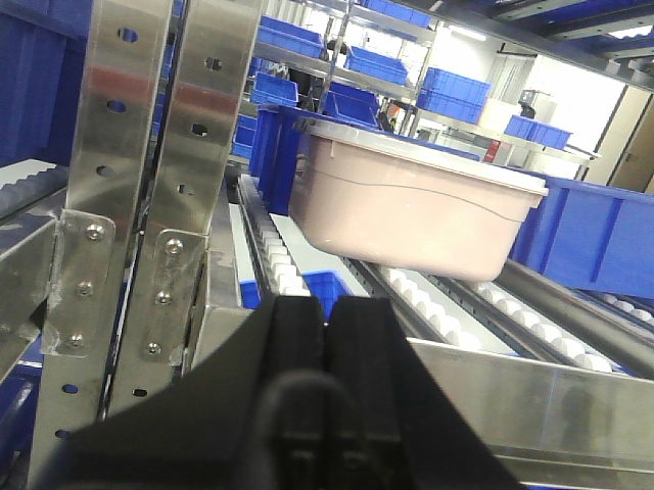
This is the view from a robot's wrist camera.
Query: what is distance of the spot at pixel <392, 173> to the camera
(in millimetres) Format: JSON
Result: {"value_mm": 590}
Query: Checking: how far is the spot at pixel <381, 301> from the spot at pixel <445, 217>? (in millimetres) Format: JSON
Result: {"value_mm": 534}
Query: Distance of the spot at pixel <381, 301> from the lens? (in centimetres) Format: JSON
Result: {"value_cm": 11.2}
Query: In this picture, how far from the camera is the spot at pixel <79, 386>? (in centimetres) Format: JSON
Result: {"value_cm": 42.2}
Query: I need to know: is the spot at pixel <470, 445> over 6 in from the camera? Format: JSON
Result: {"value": false}
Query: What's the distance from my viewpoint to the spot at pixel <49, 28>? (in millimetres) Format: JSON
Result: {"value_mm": 535}
